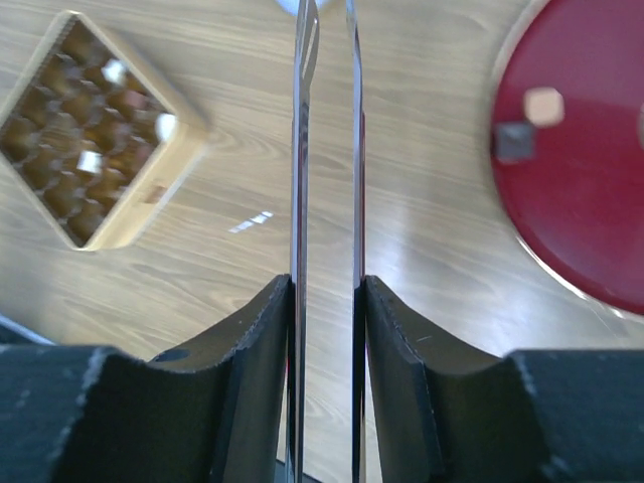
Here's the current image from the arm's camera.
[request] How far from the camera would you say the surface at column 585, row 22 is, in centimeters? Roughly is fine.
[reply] Around 31 centimeters.
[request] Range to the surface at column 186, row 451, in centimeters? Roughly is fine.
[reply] It's roughly 5 centimeters from the lens.
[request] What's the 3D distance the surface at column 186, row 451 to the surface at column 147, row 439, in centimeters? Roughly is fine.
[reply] My estimate is 1 centimeter.
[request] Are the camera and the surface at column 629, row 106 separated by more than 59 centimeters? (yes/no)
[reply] No.
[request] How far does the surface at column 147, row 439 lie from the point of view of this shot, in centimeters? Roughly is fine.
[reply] I'd estimate 4 centimeters.
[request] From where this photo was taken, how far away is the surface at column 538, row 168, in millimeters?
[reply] 324 millimeters or so.
